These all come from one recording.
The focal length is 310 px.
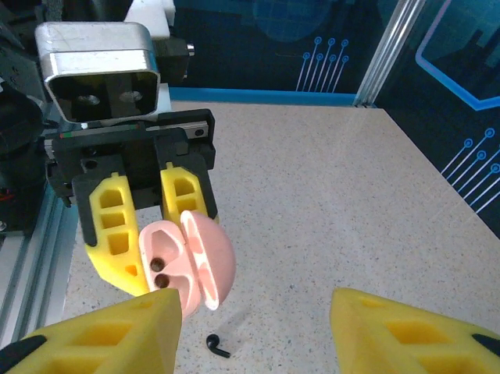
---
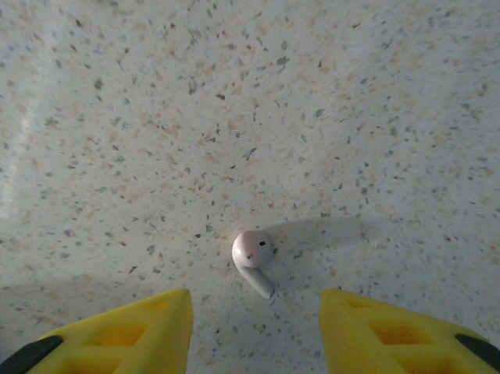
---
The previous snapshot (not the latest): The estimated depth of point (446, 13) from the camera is 0.645 meters.
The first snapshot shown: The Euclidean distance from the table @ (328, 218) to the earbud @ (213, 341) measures 0.273 meters.
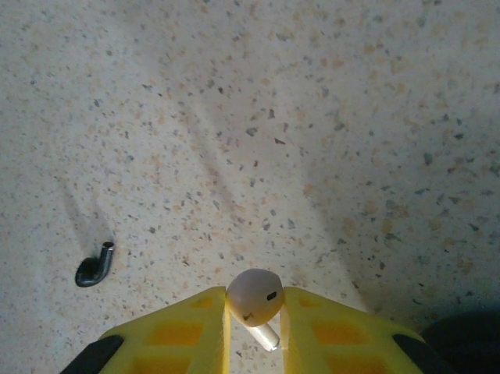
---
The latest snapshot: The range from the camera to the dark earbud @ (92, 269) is 0.166 meters.
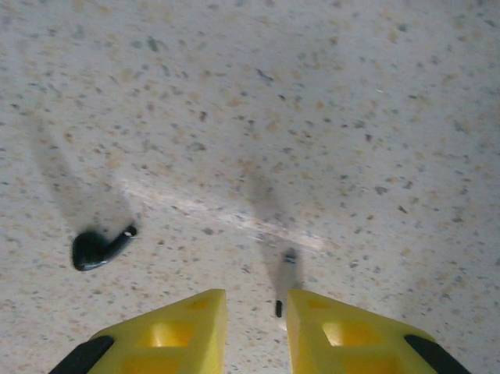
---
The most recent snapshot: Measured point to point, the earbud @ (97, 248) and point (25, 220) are 0.038 meters apart.
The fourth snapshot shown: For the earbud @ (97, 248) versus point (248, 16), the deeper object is the earbud @ (97, 248).
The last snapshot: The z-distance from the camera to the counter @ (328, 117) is 0.107 meters.
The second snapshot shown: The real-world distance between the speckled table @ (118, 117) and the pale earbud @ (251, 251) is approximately 0.078 meters.
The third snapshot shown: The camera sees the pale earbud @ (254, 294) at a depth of 0.082 meters.
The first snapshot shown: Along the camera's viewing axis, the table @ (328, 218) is 0.516 meters out.
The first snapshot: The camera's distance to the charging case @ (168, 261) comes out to 0.147 meters.
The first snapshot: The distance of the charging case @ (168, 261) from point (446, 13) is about 0.790 meters.
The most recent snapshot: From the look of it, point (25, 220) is 0.140 meters from the camera.
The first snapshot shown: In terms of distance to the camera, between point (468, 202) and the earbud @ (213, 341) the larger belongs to point (468, 202).
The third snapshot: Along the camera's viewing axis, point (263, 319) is 0.083 meters out.
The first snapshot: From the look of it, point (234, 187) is 0.527 meters from the camera.
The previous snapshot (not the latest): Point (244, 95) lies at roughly 0.111 meters from the camera.
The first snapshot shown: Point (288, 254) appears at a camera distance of 0.452 meters.
